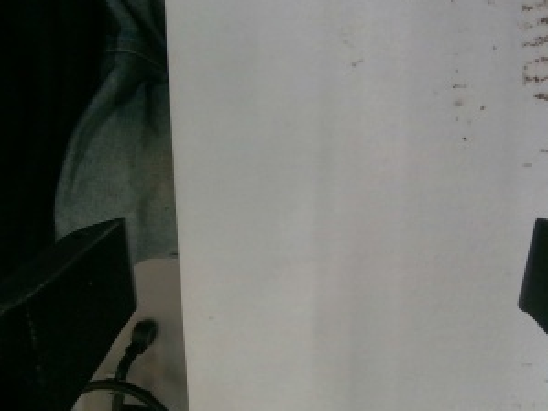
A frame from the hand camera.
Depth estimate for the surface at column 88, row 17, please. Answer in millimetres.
That's 358 millimetres.
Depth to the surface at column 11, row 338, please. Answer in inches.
2.4 inches or so.
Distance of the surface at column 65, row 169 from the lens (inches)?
The surface at column 65, row 169 sits about 14.2 inches away.
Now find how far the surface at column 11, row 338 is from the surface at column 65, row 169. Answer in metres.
My estimate is 0.335 metres.
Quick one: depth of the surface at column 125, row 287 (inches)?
Its depth is about 3.7 inches.
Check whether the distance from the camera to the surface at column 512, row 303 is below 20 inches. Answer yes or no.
yes
